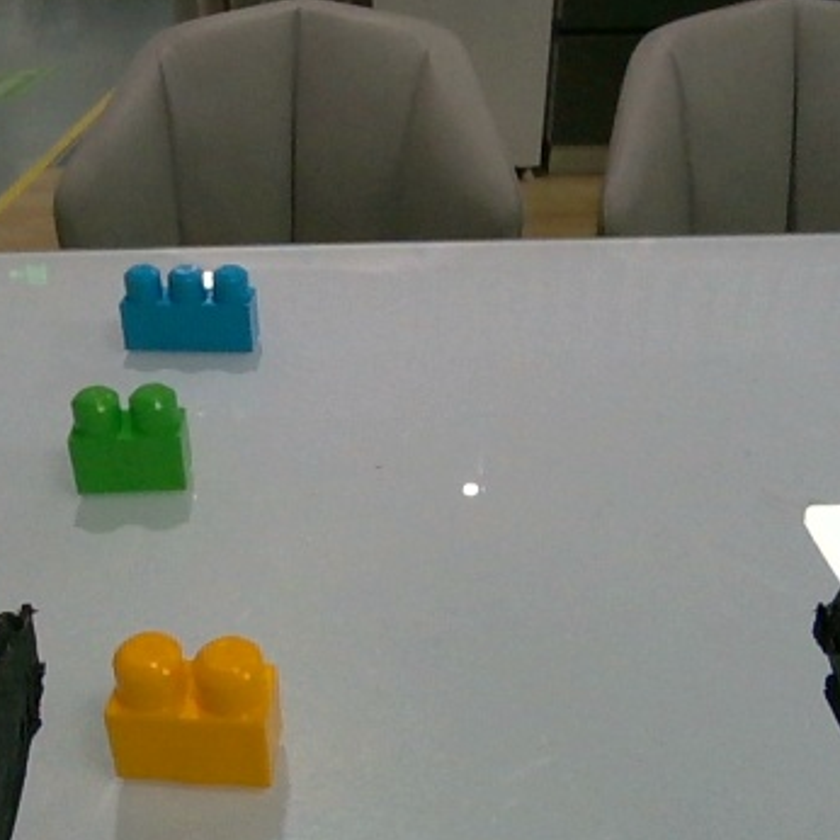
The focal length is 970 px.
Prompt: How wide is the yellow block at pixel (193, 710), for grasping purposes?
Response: The breadth of the yellow block at pixel (193, 710) is about 67 millimetres.

